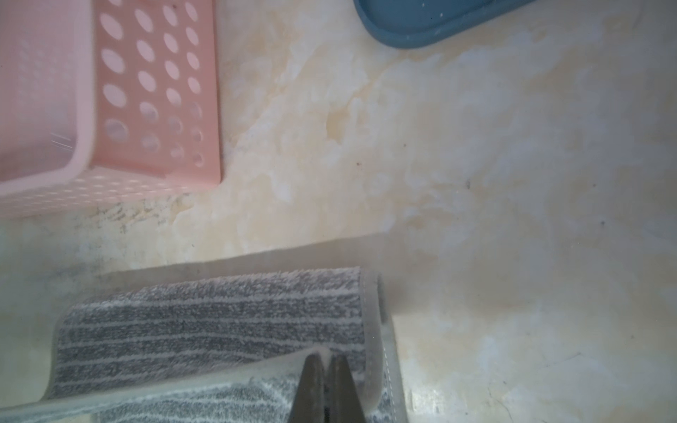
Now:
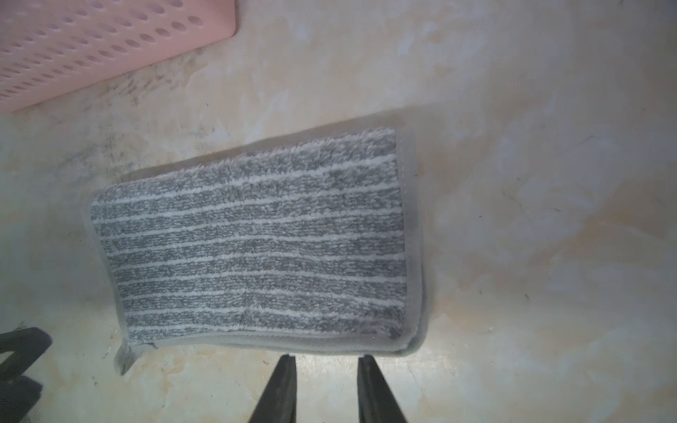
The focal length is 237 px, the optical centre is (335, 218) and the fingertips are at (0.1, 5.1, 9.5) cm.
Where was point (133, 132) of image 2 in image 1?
[121, 258]
